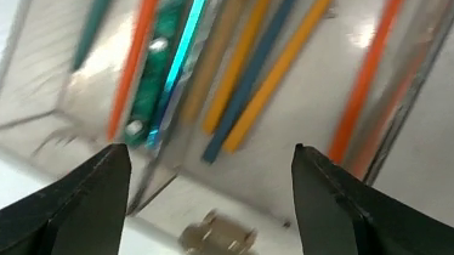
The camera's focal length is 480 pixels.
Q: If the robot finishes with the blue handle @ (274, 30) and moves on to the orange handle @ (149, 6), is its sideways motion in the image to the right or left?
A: left
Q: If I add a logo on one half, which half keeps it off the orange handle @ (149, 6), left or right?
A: right
